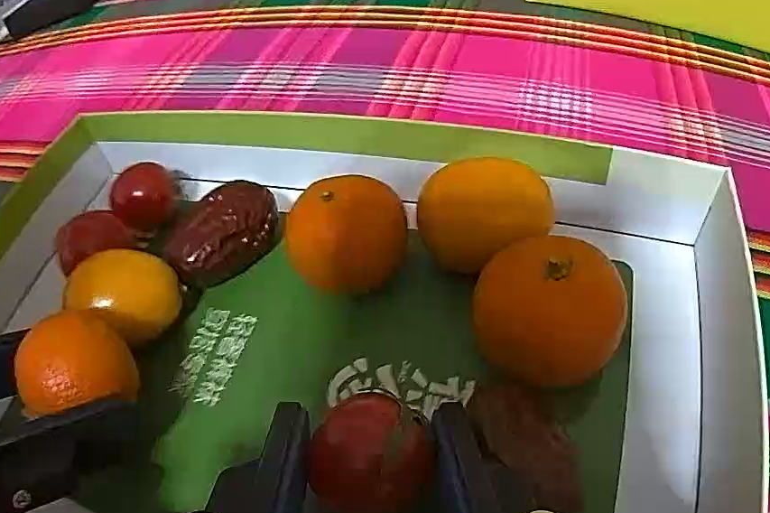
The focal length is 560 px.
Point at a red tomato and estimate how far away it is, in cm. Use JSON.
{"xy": [373, 456], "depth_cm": 10.6}
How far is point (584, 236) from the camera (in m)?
0.17
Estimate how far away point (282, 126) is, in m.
0.18
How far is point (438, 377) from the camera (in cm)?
15.1
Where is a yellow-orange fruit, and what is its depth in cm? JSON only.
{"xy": [125, 293], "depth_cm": 15.2}
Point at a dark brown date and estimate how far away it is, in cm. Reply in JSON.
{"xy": [526, 452], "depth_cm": 11.4}
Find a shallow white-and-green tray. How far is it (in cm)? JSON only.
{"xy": [720, 307], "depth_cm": 13.1}
